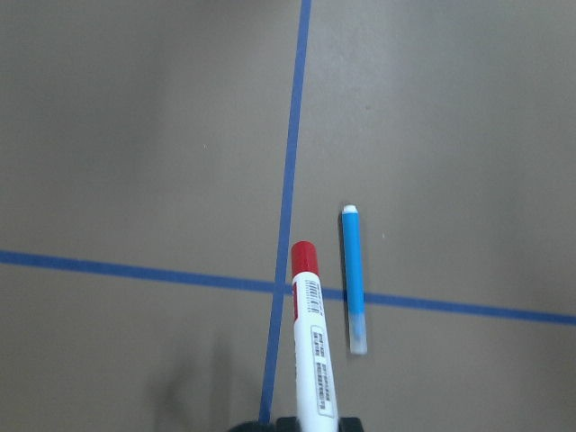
Tell me which of the surface at x=542, y=352 and the surface at x=61, y=302 sits nearer to the lens.
A: the surface at x=542, y=352
B: the surface at x=61, y=302
B: the surface at x=61, y=302

depth of the surface at x=46, y=364
A: 33.4 cm
B: 68.7 cm
A: 33.4 cm

Determine whether the surface at x=402, y=81 is positioned at a distance of less than 20 cm from the camera.
A: No
B: Yes
A: No

How far does the surface at x=252, y=22 lie from the point of view of this shot?
A: 194.1 cm
B: 41.0 cm
C: 89.2 cm
D: 422.1 cm
B: 41.0 cm

Depth reading at the surface at x=570, y=246?
A: 25.9 cm
B: 45.4 cm
B: 45.4 cm

Distance of the surface at x=324, y=202 from the lens?
A: 19.8 cm
B: 40.2 cm
B: 40.2 cm

